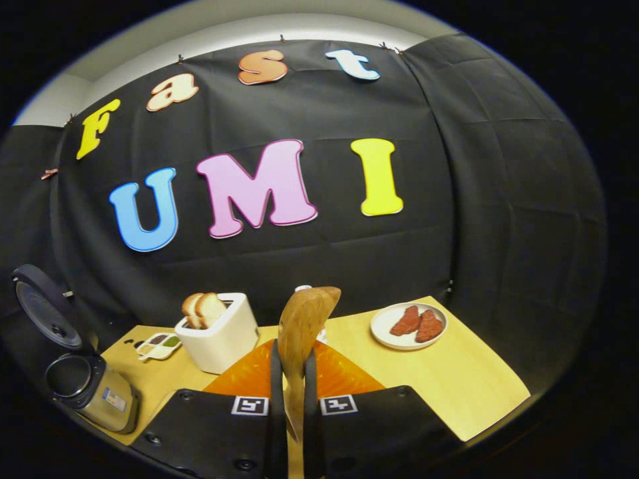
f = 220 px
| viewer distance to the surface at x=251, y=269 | 68.7 cm |
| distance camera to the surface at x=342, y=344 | 48.6 cm |
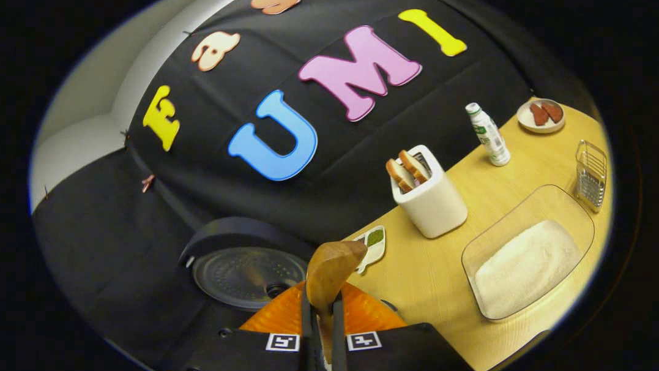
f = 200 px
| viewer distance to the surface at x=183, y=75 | 60.4 cm |
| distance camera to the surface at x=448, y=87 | 53.7 cm |
